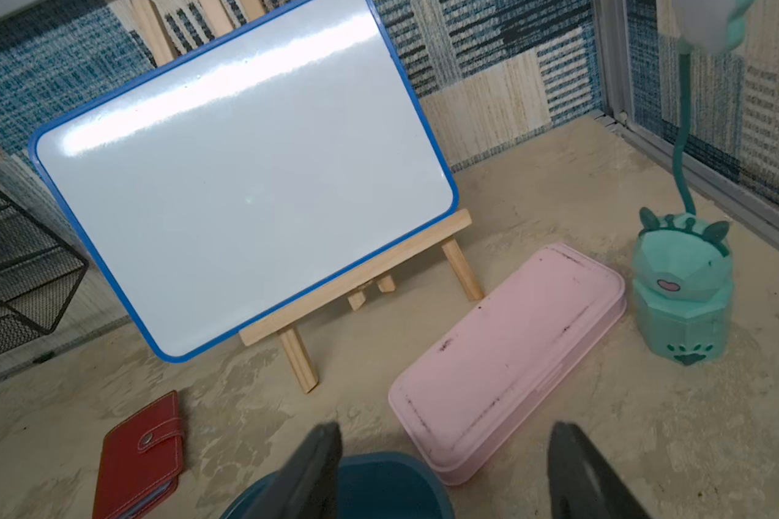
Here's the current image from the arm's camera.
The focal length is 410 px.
How much space is there between your fingertips and the pink case seen at (473,387), in meters? Reply in plain English. 0.227 m in a straight line.
